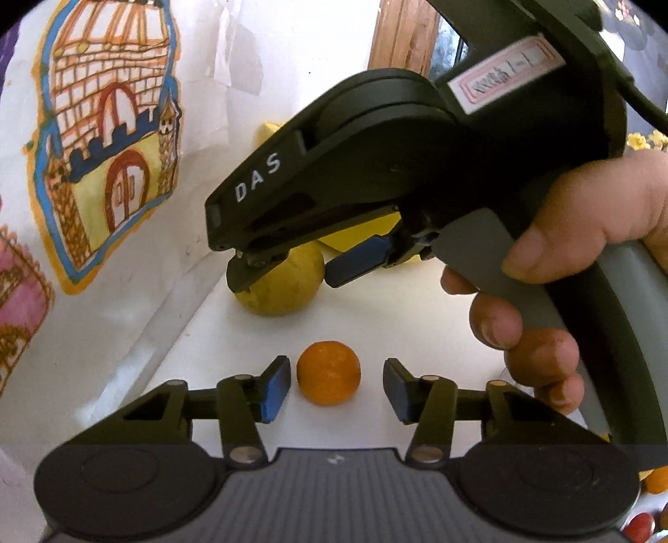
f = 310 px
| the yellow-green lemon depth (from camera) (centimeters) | 17.0 |
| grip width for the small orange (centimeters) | 3.1 |
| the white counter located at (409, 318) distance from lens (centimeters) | 22.0 |
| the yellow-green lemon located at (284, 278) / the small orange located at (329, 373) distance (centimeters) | 5.9 |
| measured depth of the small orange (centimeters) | 14.1 |
